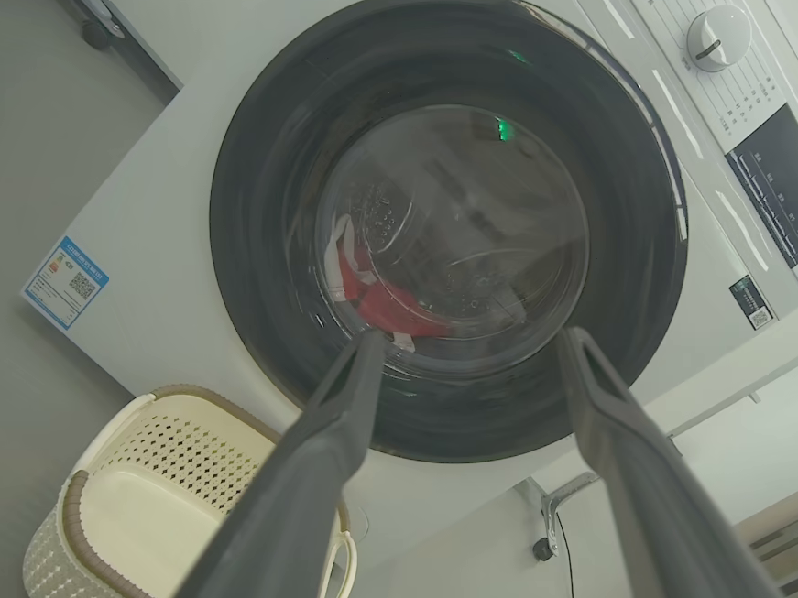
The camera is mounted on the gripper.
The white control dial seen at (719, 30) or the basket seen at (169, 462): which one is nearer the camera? the white control dial
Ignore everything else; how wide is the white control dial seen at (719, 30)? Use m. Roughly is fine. 0.05 meters
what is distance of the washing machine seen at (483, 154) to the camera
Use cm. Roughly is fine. 39 centimeters
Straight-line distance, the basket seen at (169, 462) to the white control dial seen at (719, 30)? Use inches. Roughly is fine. 24 inches
